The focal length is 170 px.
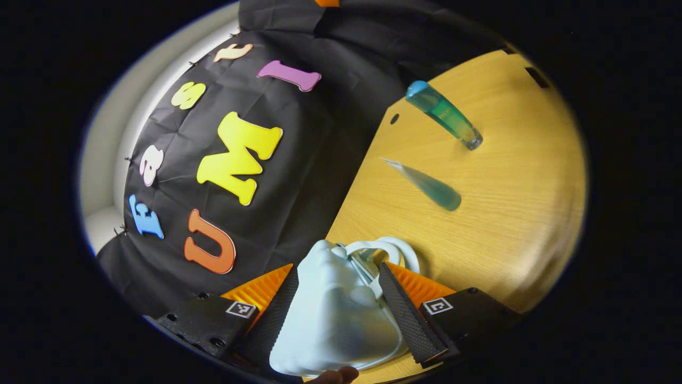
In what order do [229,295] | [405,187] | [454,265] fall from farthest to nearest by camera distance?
[405,187]
[454,265]
[229,295]

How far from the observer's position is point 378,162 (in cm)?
53.7

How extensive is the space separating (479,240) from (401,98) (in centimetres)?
75.7

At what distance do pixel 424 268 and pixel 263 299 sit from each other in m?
0.221

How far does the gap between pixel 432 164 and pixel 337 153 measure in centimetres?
40.1

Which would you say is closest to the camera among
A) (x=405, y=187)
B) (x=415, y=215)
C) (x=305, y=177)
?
(x=415, y=215)

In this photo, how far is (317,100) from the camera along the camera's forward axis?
1.949ft

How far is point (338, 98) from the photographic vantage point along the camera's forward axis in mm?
609

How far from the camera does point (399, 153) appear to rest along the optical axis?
0.442 metres

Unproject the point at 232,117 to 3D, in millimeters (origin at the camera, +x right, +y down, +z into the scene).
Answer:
(-439, -365, 533)

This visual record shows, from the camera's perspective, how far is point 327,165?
24.89 inches

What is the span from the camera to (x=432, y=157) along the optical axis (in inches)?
12.17

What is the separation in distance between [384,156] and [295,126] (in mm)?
351

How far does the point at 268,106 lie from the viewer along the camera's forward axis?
0.556m

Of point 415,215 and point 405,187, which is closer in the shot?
point 415,215

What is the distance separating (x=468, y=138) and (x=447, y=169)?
0.080m

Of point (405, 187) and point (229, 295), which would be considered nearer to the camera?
point (229, 295)

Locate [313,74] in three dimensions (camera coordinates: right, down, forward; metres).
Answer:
(-0.113, -0.609, 0.568)

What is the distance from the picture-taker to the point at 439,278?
0.174 metres

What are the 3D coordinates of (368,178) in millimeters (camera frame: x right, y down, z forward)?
(97, -63, 557)

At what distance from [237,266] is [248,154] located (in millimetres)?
535

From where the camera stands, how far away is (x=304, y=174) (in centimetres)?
61.7

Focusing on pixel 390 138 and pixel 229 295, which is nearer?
pixel 229 295
